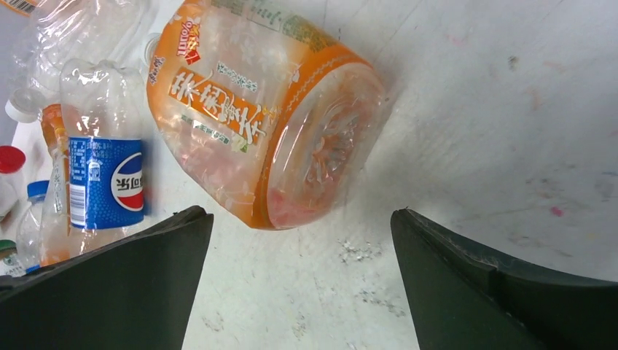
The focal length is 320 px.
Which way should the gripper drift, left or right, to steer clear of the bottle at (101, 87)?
right
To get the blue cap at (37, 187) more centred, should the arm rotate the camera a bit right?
no
